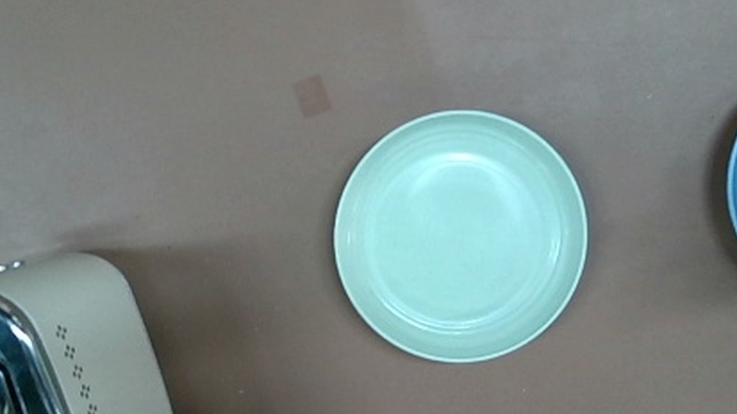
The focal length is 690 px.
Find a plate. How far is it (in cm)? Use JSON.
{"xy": [461, 215], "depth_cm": 55.8}
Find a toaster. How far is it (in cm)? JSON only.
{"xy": [20, 366], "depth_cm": 38.9}
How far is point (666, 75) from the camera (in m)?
0.555
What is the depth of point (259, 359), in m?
0.575
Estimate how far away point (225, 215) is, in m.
0.564
